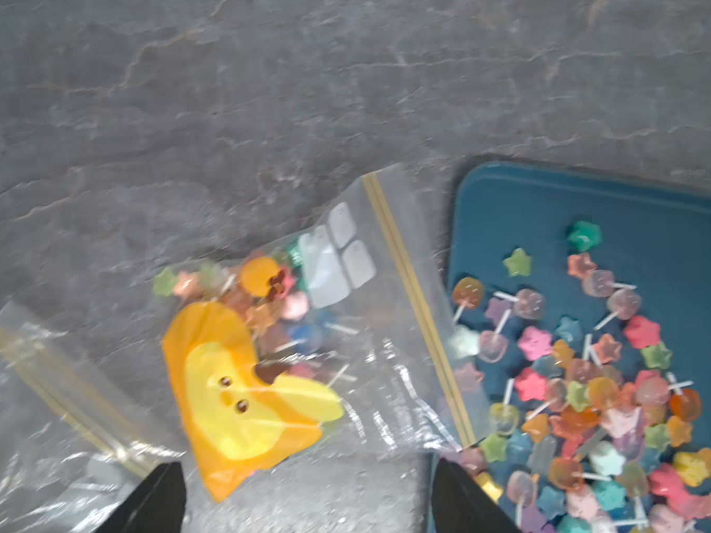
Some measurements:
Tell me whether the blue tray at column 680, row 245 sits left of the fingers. no
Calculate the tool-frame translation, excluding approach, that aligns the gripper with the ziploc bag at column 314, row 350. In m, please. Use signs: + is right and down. (0.007, 0.056)
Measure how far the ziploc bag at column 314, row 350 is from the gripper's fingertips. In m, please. 0.143
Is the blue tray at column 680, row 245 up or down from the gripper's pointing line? down
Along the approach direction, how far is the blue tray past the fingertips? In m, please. 0.225
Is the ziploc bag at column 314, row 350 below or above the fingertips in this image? above
